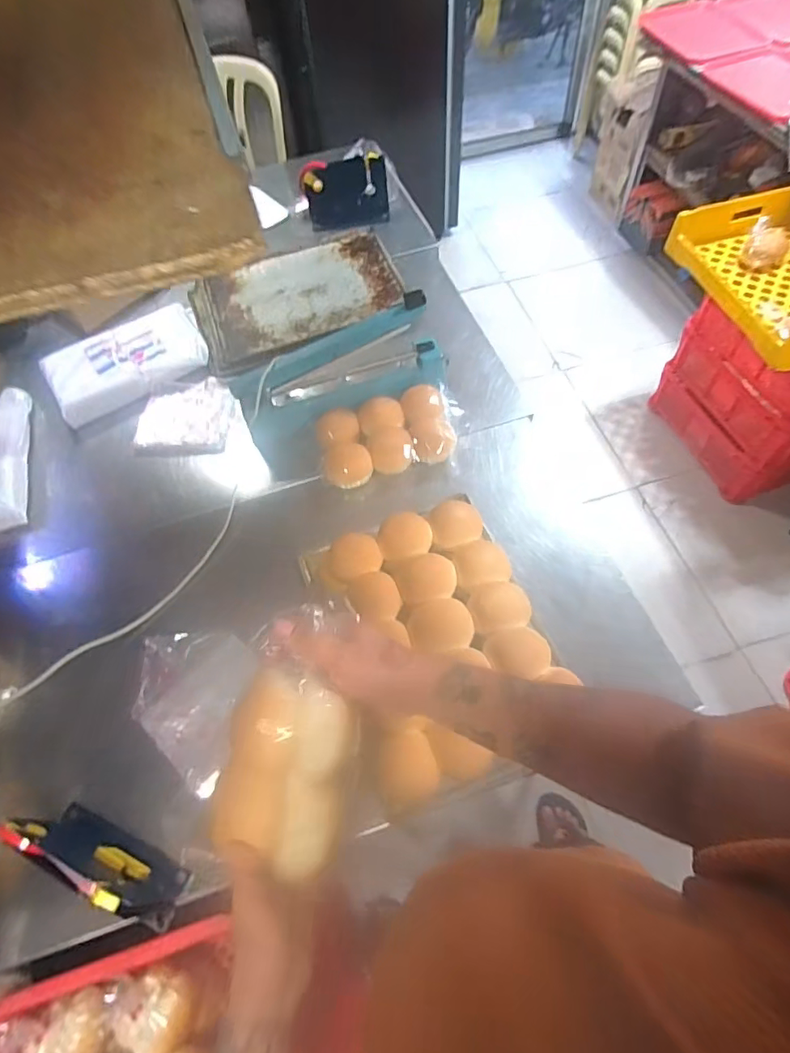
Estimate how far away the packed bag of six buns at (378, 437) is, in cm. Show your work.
Edges: (320, 458), (450, 419)
Physical size ≈ 26.3 cm
Size in pixels = √((450 - 320)² + (458 - 419)²) = 136 px
Focal length ≈ 530 px
Distance from the camera = focal length · physical size / size in pixels = 530 · 26.3 / 136 = 102.5 cm
